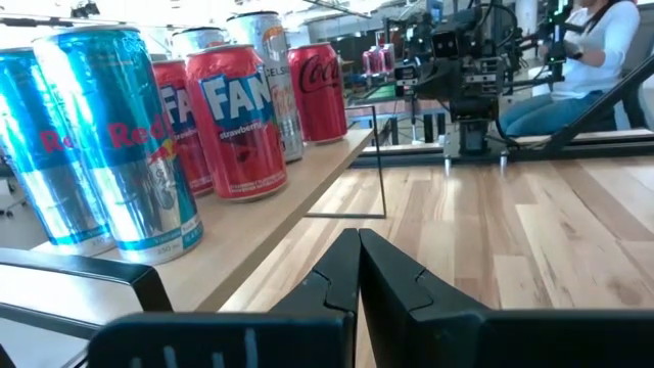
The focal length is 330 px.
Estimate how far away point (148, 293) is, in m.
0.134
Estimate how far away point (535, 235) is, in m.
0.423
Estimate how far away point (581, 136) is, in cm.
69.5
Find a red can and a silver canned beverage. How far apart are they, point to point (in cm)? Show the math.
Red can: at (226, 75), depth: about 23.7 cm
Silver canned beverage: at (198, 39), depth: about 34.1 cm
Difference in the image plane: about 9.5 cm
Depth difference = 34.1 - 23.7 = 10.4 cm
Total distance = sqrt(difference in the image plane^2 + depth difference^2) = sqrt(9.5^2 + 10.4^2) = 14.1 cm
